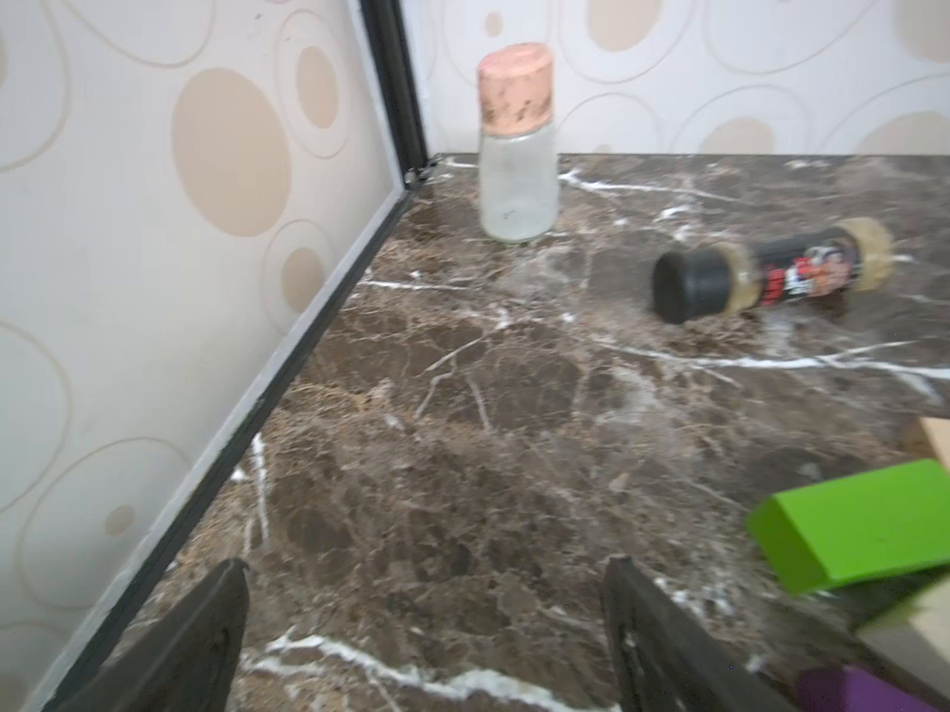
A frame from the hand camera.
(1) With respect to the gripper, is the cork stopper @ (517, 95) located on the left or on the right? Use a full sentence.
Solution: From the hand's current position, the cork stopper @ (517, 95) is to the right.
(2) On which side, left or right, of the fingers is the black-capped spice shaker @ (770, 277)? Use a full sentence.
Solution: To line up with the black-capped spice shaker @ (770, 277), the gripper must shift right.
(3) Please report the up or down distance, in the wrist camera image, between the gripper's pointing line and the cork stopper @ (517, 95). Report lengths in inches. Roughly is fine. Use a full sentence.
Solution: From the hand camera's perspective, the cork stopper @ (517, 95) is offset from the gripper centerline by 4 inches up.
(4) What is the Euclidean distance from the gripper fingertips to the lime-green wooden block @ (874, 530)? Report lengths in inches. Roughly is fine. Use a full sentence.
Solution: The straight-line distance between the gripper tips and the lime-green wooden block @ (874, 530) is 7 inches.
(5) At what distance from the camera does the cork stopper @ (517, 95) appear? Report lengths in inches. Roughly is fine. Use a full sentence.
Solution: The photo places the cork stopper @ (517, 95) at a depth of 10 inches.
(6) What is the remaining forward travel for the fingers to reach the black-capped spice shaker @ (770, 277)? Report lengths in inches. Roughly is fine. Use a full sentence.
Solution: In the gripper's forward direction, the gap from the tips to the black-capped spice shaker @ (770, 277) measures 6 inches.
